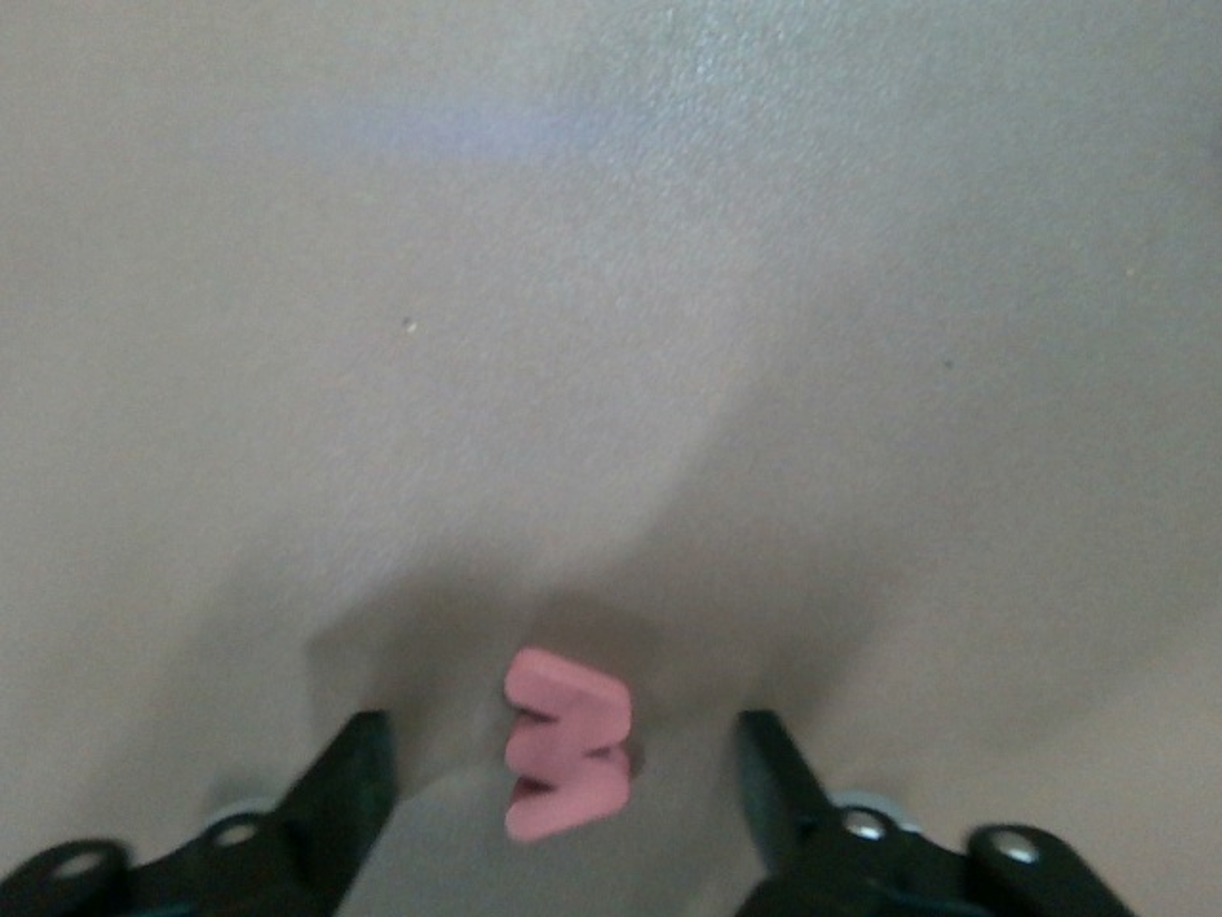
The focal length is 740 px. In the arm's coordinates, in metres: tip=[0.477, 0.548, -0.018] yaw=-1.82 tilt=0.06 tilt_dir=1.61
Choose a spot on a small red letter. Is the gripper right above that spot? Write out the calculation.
Small red letter: pixel (568, 746)
Spot straight below the gripper: (566, 730)
Offset right in the image ≈ 0.004 m
Offset up in the image ≈ 0.009 m, after correcting for the viewing angle (in raw pixels, the point is below the landing spot)
Image right, in the arm's axes = (cos(yaw), sin(yaw)) = (cos(-1.82), sin(-1.82)) = (-0.247, -0.969)
Image up, in the arm's axes = (-sin(yaw), cos(yaw)) = (0.969, -0.247)
Move = offset right × image right + offset up × image up = 0.004 × (-0.247, -0.969) + 0.009 × (0.969, -0.247) = (0.008, -0.006) m
Goal = tip + move = (0.477, 0.548) + (0.008, -0.006) = (0.485, 0.542) m
Distance to move = √(0.008² + (-0.006)²) = 0.010 m
Lined up (within 0.02 m)? 0.010 < 0.02, so yes
